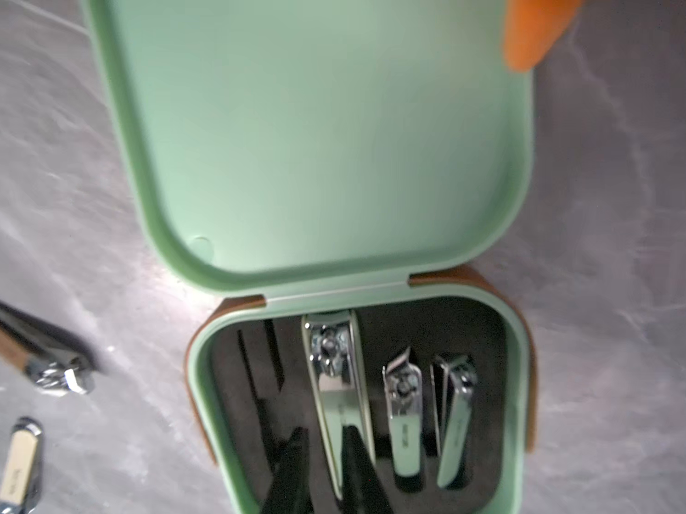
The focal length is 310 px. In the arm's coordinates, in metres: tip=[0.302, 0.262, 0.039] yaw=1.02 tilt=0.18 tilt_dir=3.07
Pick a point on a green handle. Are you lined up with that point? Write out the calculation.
Green handle: at (333, 361)
Where the gripper would land: (314, 407)
Error right in the picture: about 0.006 m
Error up in the picture: about 0.018 m
Picture right, in the arm's axes = (cos(yaw), sin(yaw)) = (cos(1.02), sin(1.02)) = (0.523, 0.852)
Picture up, in the arm's axes = (-sin(yaw), cos(yaw)) = (-0.852, 0.523)
Move = error right * picture right + error up * picture up = 0.006 * (0.523, 0.852) + 0.018 * (-0.852, 0.523) = (-0.012, 0.015) m
Target = tip + move = (0.302, 0.262) + (-0.012, 0.015) = (0.290, 0.277) m
Length of the move = sqrt((-0.012)^2 + 0.015^2) = 0.019 m
Lined up (within 0.02 m)? 0.019 < 0.02, so yes
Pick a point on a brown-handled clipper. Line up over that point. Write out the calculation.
Brown-handled clipper: at (19, 342)
Where the gripper would land: (314, 407)
Error right in the picture: about -0.115 m
Error up in the picture: about 0.016 m
Picture right, in the arm's axes = (cos(yaw), sin(yaw)) = (cos(1.02), sin(1.02)) = (0.523, 0.852)
Picture up, in the arm's axes = (-sin(yaw), cos(yaw)) = (-0.852, 0.523)
Move = error right * picture right + error up * picture up = -0.115 * (0.523, 0.852) + 0.016 * (-0.852, 0.523) = (-0.074, -0.090) m
Target = tip + move = (0.302, 0.262) + (-0.074, -0.090) = (0.228, 0.172) m
Length of the move = sqrt((-0.074)^2 + (-0.090)^2) = 0.117 m
Already lined up (within 0.02 m)? 0.117 >= 0.02, so no
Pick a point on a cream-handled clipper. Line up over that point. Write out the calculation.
Cream-handled clipper: at (19, 469)
Where the gripper would land: (314, 407)
Error right in the picture: about -0.141 m
Error up in the picture: about -0.051 m
Picture right, in the arm's axes = (cos(yaw), sin(yaw)) = (cos(1.02), sin(1.02)) = (0.523, 0.852)
Picture up, in the arm's axes = (-sin(yaw), cos(yaw)) = (-0.852, 0.523)
Move = error right * picture right + error up * picture up = -0.141 * (0.523, 0.852) + (-0.051) * (-0.852, 0.523) = (-0.030, -0.147) m
Target = tip + move = (0.302, 0.262) + (-0.030, -0.147) = (0.272, 0.115) m
Length of the move = sqrt((-0.030)^2 + (-0.147)^2) = 0.150 m
Already lined up (within 0.02 m)? 0.150 >= 0.02, so no
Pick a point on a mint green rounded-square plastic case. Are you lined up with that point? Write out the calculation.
Mint green rounded-square plastic case: at (320, 142)
Where the gripper would land: (314, 407)
Error right in the picture: about 0.000 m
Error up in the picture: about 0.084 m
Picture right, in the arm's axes = (cos(yaw), sin(yaw)) = (cos(1.02), sin(1.02)) = (0.523, 0.852)
Picture up, in the arm's axes = (-sin(yaw), cos(yaw)) = (-0.852, 0.523)
Move = error right * picture right + error up * picture up = 0.000 * (0.523, 0.852) + 0.084 * (-0.852, 0.523) = (-0.072, 0.044) m
Target = tip + move = (0.302, 0.262) + (-0.072, 0.044) = (0.230, 0.306) m
Length of the move = sqrt((-0.072)^2 + 0.044^2) = 0.084 m
Lined up (within 0.02 m)? 0.084 >= 0.02, so no
